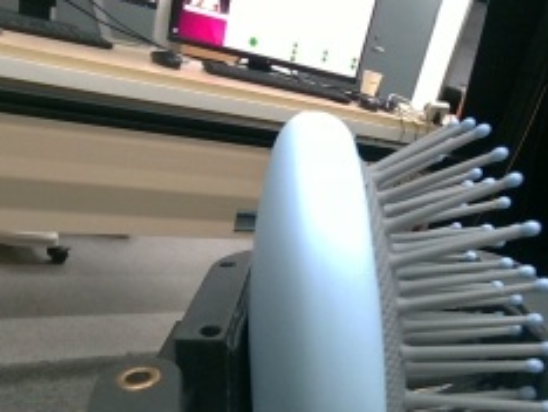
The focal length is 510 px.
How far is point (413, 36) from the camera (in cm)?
482.5
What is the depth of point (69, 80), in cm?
103.7
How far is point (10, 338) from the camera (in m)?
1.311
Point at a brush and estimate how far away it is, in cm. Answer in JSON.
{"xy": [347, 403], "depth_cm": 6.6}
